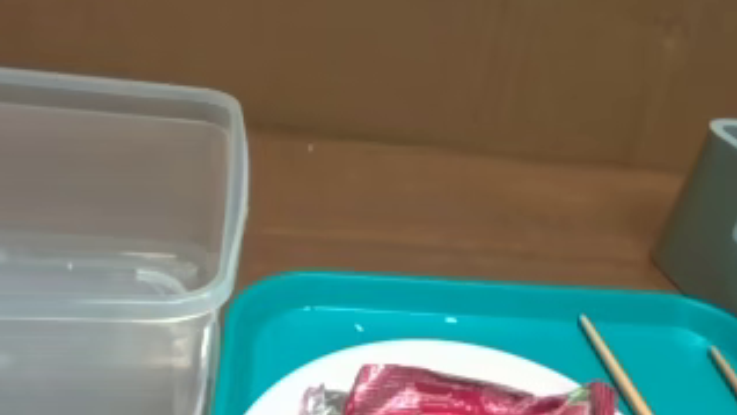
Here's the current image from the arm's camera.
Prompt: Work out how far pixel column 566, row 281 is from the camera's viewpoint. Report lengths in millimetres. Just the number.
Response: 477

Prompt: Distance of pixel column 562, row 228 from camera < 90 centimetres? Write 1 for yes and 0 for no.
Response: 1

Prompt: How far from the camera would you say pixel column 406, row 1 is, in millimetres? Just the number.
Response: 577

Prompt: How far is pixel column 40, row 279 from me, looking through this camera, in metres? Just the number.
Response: 0.396

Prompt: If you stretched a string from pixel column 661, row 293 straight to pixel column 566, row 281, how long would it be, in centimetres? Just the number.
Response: 6.2

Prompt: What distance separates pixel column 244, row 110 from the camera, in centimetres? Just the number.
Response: 61.4

